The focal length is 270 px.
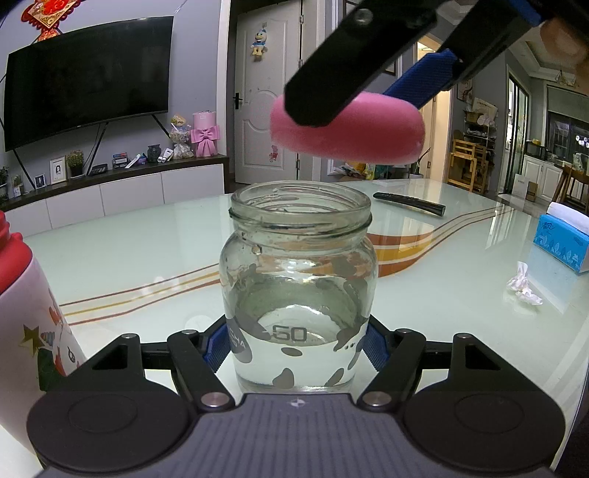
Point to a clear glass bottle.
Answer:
(299, 291)

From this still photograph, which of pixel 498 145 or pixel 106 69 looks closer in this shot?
pixel 106 69

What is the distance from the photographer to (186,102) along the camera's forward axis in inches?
59.36

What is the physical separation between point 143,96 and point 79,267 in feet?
5.12

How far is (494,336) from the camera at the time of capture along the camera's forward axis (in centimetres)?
19.3

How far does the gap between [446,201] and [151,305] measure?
2.166ft

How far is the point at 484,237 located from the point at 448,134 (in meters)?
3.18

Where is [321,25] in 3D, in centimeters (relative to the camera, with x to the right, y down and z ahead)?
(20.2, -190.3, 169.0)

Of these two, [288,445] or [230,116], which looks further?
[230,116]

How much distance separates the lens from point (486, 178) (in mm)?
2794

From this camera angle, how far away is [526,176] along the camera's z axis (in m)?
2.71

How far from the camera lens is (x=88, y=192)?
116.8 centimetres

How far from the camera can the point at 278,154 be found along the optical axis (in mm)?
2437

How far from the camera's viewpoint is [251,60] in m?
2.16

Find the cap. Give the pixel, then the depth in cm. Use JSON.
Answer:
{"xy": [348, 127], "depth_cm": 7.6}

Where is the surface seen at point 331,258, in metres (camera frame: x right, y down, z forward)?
(0.011, 0.001, 0.089)

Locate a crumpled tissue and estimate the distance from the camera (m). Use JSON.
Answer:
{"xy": [523, 285], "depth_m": 0.247}

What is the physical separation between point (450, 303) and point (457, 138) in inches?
138.57

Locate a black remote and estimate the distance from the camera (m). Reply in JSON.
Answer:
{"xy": [409, 202], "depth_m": 0.515}

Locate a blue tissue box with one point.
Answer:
[563,241]

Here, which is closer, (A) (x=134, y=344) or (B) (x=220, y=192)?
(A) (x=134, y=344)

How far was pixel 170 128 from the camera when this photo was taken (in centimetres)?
152.1
